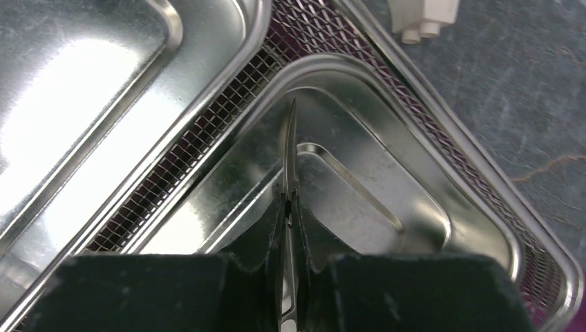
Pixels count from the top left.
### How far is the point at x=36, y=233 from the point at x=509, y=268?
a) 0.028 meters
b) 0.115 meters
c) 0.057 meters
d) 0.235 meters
d

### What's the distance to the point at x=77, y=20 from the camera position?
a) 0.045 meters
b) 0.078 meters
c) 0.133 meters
c

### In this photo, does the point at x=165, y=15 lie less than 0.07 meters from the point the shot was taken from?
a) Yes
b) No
b

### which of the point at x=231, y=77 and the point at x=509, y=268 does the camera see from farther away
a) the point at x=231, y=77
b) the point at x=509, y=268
b

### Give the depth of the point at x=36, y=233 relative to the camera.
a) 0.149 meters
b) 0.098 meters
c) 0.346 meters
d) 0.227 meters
a

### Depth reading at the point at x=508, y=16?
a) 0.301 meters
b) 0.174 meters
b

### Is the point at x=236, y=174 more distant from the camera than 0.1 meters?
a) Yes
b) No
a

